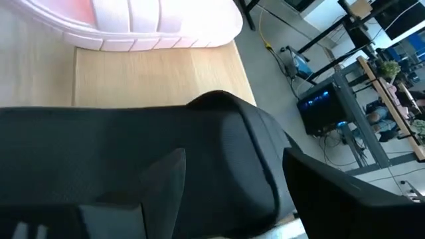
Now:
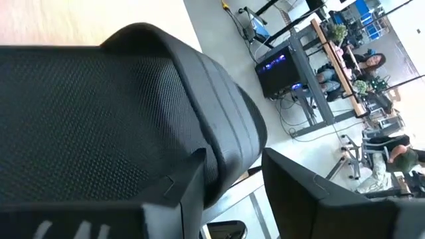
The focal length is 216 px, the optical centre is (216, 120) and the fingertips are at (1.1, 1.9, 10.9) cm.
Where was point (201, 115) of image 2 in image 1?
[264, 161]
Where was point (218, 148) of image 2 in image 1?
[275, 187]
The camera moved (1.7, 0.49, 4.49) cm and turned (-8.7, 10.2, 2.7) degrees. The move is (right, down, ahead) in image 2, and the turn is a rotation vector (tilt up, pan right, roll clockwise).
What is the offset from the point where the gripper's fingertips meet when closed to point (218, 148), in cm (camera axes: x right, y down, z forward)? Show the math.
In image 1: (275, 187)
Lens distortion: small, but the parallax is too slight for a reliable depth
Depth ~ 10.8 cm
Right of the camera = (x - centre x) * depth / focal length = (218 - 216) * 10.8 / 216 = 0.1 cm
Down from the camera = (y - centre y) * depth / focal length = (148 - 120) * 10.8 / 216 = 1.4 cm
From the fingertips = (right, down, depth) - fingertips = (0.1, 1.4, 10.8) - (1.1, 1.9, 10.9) = (-1.0, -0.5, -0.1) cm
Would closing now pinch that exact spot? yes
